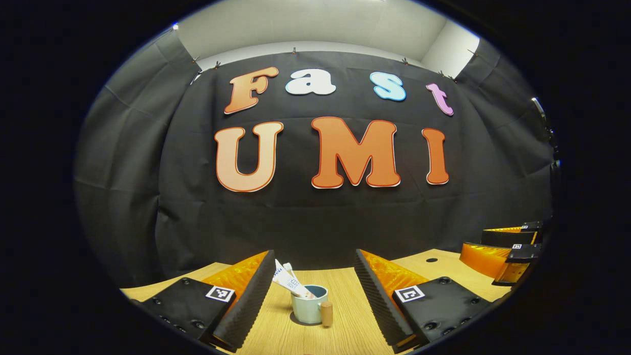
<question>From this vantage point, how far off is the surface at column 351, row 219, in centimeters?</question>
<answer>It's roughly 59.9 centimeters from the lens.</answer>
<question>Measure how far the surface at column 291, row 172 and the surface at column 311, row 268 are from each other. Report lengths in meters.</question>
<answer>About 0.464 meters, straight-line.</answer>
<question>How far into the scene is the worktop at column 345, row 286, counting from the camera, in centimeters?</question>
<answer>The worktop at column 345, row 286 sits about 44.3 centimeters away.</answer>
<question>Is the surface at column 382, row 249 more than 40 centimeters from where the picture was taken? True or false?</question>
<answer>True</answer>
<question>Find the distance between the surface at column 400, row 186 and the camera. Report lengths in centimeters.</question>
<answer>Estimated at 60.5 centimeters.</answer>
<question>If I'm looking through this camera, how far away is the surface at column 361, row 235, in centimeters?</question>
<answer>Depth: 59.8 centimeters.</answer>
